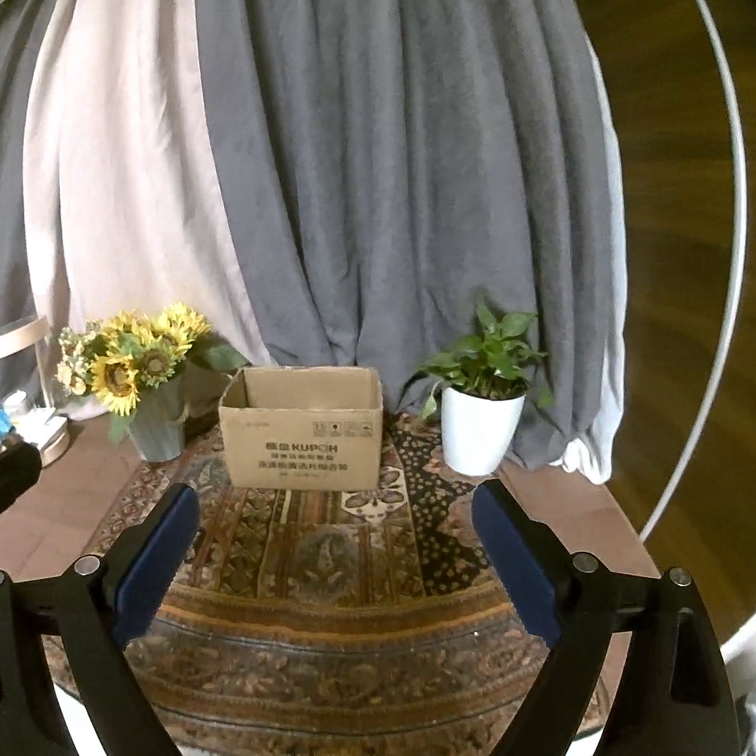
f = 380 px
Prompt: From which side should air be blown at the vase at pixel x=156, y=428 to move it away from the photo's middle, right or left?
Response: right

Prompt: If every pixel's x were replaced by width minus x, which side would the vase land on, right or left?
Response: right

